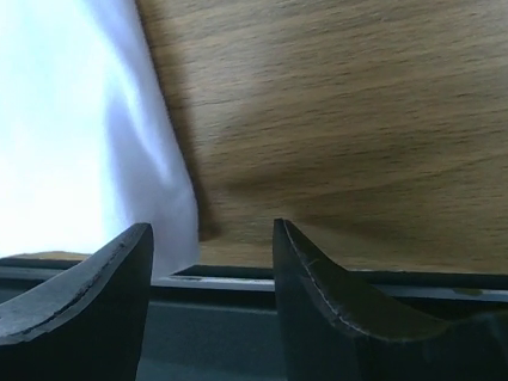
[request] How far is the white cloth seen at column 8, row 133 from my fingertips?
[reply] 3.6 inches
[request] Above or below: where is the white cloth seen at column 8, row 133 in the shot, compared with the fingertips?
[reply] above
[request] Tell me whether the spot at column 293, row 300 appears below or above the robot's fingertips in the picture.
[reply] below
